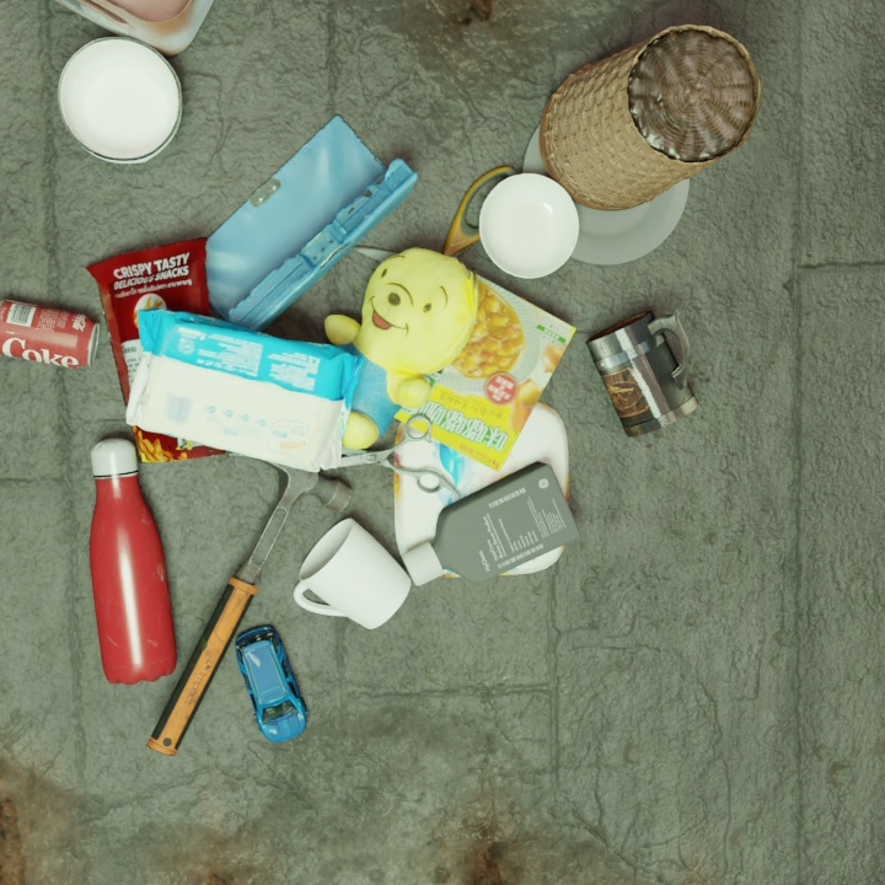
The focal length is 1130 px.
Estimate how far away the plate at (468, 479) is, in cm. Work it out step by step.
Opposite edges: (394, 489), (568, 489)
Real span ≈ 18.3 cm
Apparent span = 568 - 394 = 174 px
Depth = focal length * real span / apparent span = 1130 * 18.3 / 174 = 118.8 cm
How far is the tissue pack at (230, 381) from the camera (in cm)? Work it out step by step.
Opposite edges: (137, 364), (350, 412)
Real span ≈ 20.0 cm
Apparent span = sqrt((350 - 137)^2 + (412 - 364)^2) = 218 px
Depth = focal length * real span / apparent span = 1130 * 20.0 / 218 = 103.7 cm
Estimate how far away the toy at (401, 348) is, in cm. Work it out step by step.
Opposite edges: (479, 299), (342, 440)
Real span ≈ 19.2 cm
Apparent span = sqrt((479 - 342)^2 + (440 - 299)^2) = 197 px
Depth = focal length * real span / apparent span = 1130 * 19.2 / 197 = 110.1 cm
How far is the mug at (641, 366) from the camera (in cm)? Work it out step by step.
Opposite edges: (626, 318), (672, 424)
Real span ≈ 11.7 cm
Apparent span = sqrt((672 - 626)^2 + (424 - 318)^2) = 116 px
Depth = focal length * real span / apparent span = 1130 * 11.7 / 116 = 114.0 cm
